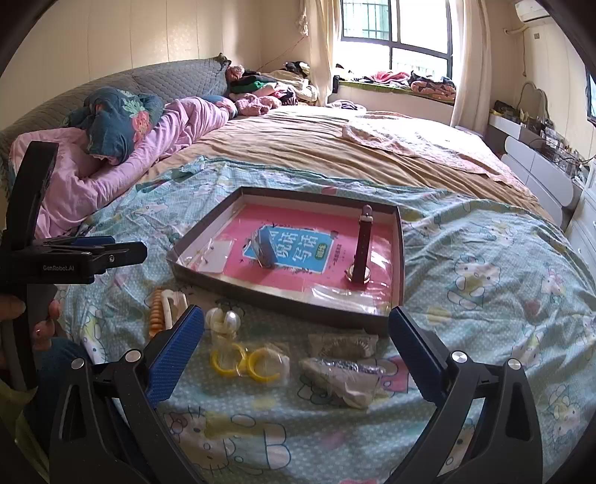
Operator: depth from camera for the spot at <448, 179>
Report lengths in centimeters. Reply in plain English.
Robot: The depth is 53 cm.
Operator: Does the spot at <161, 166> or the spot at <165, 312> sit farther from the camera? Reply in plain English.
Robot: The spot at <161, 166> lies farther out.
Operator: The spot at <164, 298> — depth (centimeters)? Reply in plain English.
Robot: It's roughly 24 cm from the lens.
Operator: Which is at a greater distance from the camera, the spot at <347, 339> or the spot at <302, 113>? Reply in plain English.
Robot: Farther: the spot at <302, 113>
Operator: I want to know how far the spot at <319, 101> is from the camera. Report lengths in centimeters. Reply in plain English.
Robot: It's about 214 cm away.
